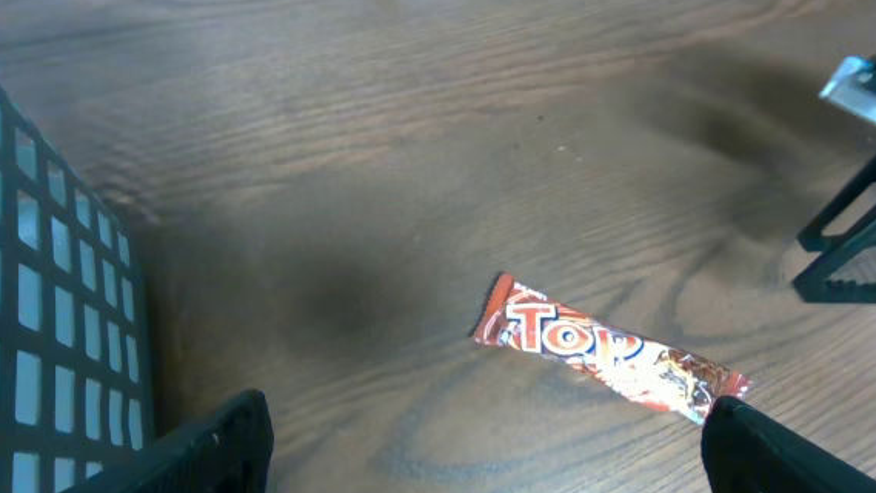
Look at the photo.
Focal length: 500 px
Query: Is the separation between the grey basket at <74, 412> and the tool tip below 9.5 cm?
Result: Nope.
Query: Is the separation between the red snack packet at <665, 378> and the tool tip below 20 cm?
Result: Nope.
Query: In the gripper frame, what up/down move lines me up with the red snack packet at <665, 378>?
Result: 16.2 cm down.
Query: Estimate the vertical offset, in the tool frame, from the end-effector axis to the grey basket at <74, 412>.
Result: 7.7 cm down.
